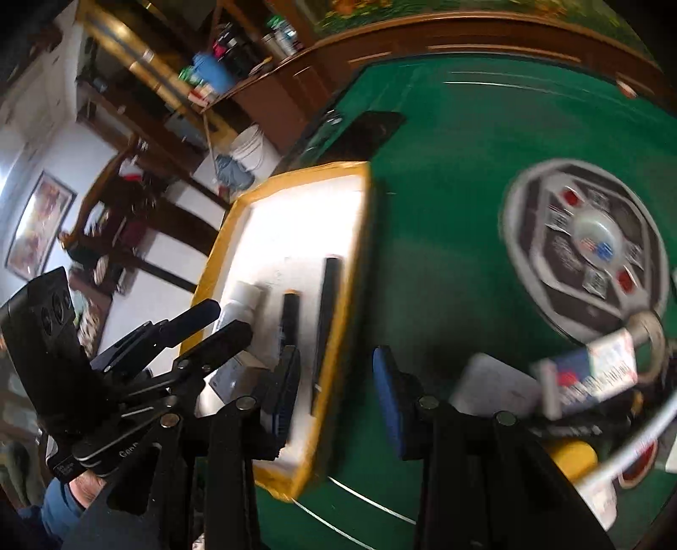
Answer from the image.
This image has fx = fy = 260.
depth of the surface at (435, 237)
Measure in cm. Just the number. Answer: 21.3
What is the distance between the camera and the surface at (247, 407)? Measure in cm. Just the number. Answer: 7.3
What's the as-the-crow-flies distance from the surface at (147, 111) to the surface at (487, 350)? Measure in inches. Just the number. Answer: 160.5
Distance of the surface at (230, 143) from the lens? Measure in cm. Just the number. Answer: 175.6
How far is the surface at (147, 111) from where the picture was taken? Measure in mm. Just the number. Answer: 2179
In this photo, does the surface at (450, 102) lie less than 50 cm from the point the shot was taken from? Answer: Yes.
